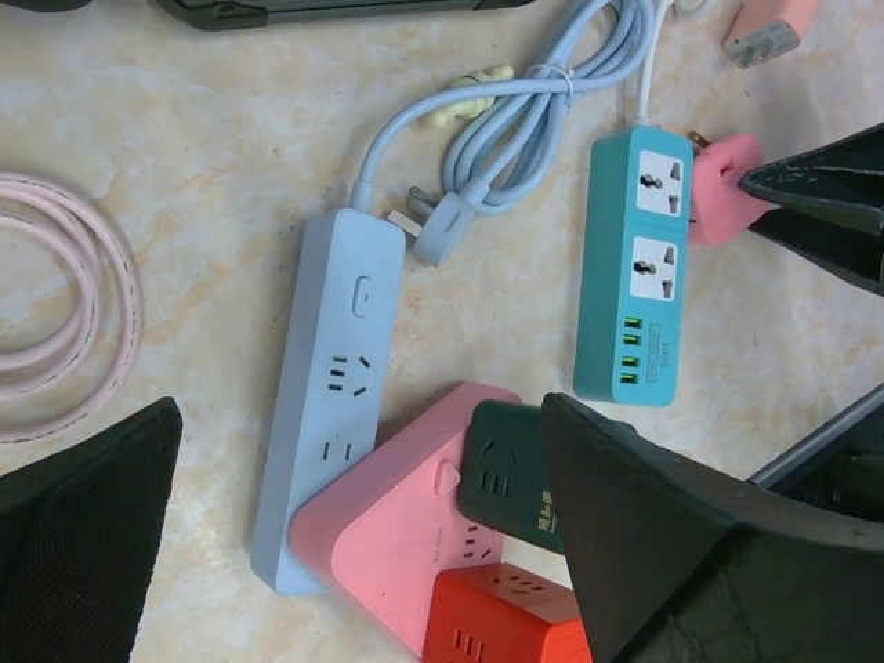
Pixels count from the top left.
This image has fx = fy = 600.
Compared with the jaws, the red cube socket at (506, 618) is off to the right.
